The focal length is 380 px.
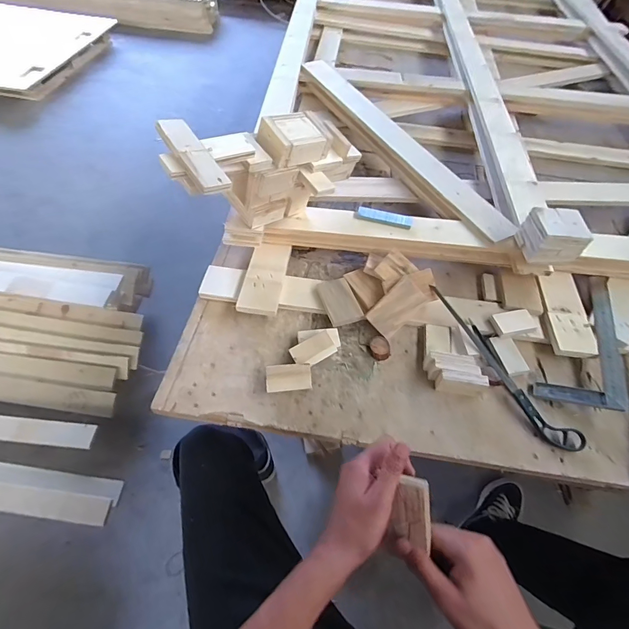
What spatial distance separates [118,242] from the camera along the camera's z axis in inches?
76.09

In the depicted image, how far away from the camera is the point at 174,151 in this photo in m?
0.516

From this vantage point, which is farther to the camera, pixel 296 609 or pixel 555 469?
pixel 555 469

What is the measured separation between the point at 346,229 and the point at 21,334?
1165mm

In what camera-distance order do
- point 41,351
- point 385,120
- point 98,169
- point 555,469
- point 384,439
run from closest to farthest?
1. point 384,439
2. point 555,469
3. point 385,120
4. point 41,351
5. point 98,169

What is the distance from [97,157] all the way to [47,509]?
6.589 ft

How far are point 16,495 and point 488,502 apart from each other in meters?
1.273

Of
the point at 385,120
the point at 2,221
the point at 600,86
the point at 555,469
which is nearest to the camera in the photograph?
the point at 555,469

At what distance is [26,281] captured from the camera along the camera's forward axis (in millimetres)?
1287

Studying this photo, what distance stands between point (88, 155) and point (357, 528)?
2.600m

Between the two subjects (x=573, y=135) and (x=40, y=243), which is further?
(x=40, y=243)

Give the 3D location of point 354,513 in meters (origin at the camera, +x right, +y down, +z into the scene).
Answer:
(0.041, 0.205, 0.387)

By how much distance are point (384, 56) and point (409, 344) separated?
1315mm

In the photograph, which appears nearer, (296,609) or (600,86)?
(296,609)

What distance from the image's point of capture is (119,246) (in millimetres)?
1926

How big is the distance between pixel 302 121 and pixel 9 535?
52.66 inches

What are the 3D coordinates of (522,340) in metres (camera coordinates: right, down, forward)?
(0.378, 0.048, 0.682)

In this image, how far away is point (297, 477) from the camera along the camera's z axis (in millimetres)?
1166

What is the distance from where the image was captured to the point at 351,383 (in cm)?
62.2

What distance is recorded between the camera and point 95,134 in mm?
2381

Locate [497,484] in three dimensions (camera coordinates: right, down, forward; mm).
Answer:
(531, 491, 1087)

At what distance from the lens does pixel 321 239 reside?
29.68 inches

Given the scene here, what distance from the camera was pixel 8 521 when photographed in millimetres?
1072
